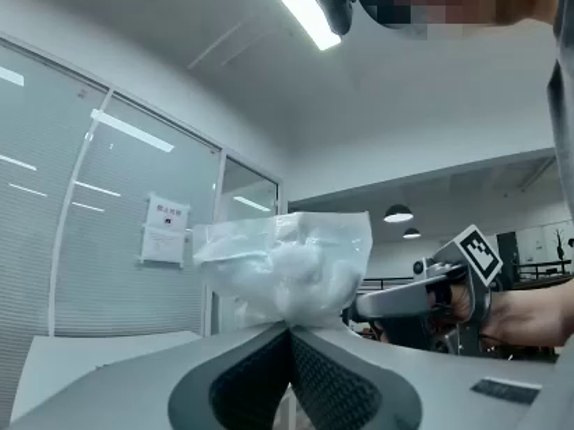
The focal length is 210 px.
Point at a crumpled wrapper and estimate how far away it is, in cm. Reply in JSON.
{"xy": [287, 264], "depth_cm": 10.6}
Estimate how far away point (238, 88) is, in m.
2.26
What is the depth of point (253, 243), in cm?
11.0
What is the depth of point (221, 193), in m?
1.90
